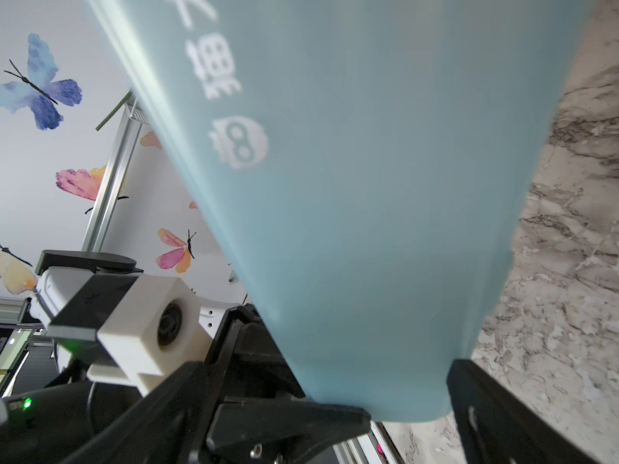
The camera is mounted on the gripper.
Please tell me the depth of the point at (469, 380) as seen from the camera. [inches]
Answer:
Approx. 3.3 inches
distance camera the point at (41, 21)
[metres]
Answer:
Approx. 0.444 metres
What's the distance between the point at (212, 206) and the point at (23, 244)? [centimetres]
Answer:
Approx. 72.9 centimetres
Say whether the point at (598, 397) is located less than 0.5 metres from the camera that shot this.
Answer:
Yes
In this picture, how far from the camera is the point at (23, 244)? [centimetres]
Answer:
Approx. 54.1 centimetres
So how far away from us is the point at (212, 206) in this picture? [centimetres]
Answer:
Approx. 6.2 centimetres
